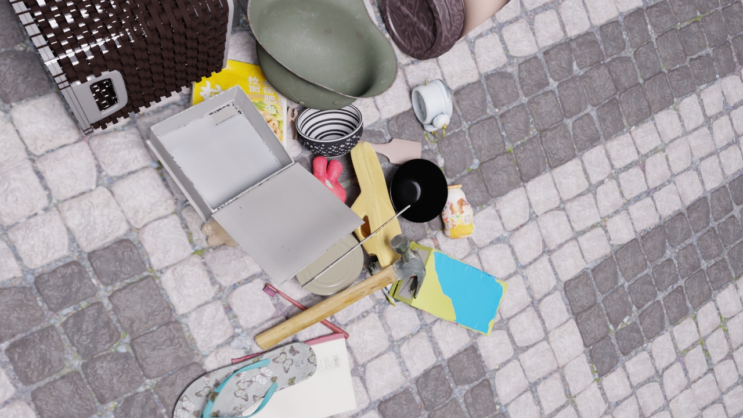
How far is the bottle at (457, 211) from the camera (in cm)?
107.6
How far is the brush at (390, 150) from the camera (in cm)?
105.1
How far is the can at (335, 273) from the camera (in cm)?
95.6
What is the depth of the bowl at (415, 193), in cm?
104.8
